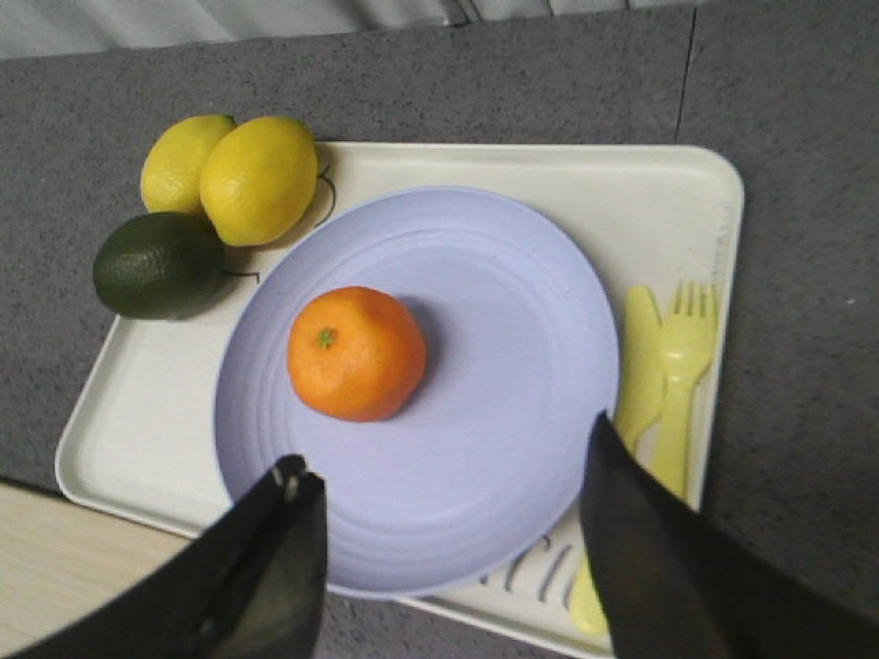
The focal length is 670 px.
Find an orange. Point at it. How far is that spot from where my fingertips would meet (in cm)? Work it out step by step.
Where the fingertips would meet: at (452, 499), depth ~ 11.7 cm
Orange: at (355, 346), depth ~ 32.3 cm
Ahead = object depth - fingertip depth = 32.3 - 11.7 = 20.6 cm
Right of the fingertips ~ -4.1 cm
Down from the fingertips ~ -1.6 cm
Total distance = sqrt(ahead**2 + right**2 + down**2) = sqrt(20.6**2 + (-4.1)**2 + (-1.6)**2) = 21.1 cm
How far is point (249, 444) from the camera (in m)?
0.38
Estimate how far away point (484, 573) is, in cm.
30.1
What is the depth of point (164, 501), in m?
0.40
